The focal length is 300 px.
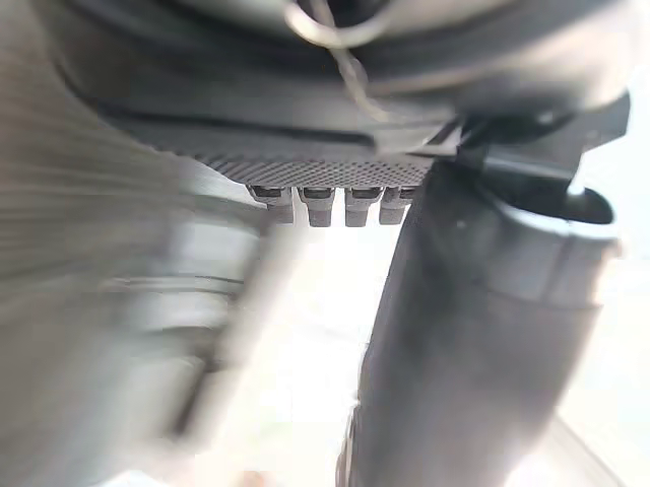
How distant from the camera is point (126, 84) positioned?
0.130ft

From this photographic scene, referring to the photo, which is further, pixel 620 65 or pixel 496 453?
pixel 496 453

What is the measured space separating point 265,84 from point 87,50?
0.069ft

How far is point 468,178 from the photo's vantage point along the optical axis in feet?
0.152

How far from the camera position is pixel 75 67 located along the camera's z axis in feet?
0.123

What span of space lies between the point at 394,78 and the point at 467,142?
0.015 m

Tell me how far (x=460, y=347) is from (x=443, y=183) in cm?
2.7

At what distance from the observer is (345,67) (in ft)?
0.124

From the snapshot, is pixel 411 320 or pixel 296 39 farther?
pixel 411 320

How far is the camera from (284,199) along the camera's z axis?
0.130m

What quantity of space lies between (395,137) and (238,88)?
0.023 meters

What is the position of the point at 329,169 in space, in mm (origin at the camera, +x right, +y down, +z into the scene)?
(-2, -22, 73)

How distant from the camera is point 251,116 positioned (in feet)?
0.141

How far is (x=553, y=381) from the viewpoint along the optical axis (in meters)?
0.048

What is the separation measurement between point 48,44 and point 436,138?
5.1 centimetres

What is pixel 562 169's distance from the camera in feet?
0.140

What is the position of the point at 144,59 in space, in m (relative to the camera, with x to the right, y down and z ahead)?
(-0.024, -0.025, 0.037)

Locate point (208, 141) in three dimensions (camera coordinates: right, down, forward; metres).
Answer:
(-0.021, -0.019, 0.049)

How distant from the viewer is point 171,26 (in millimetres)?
35
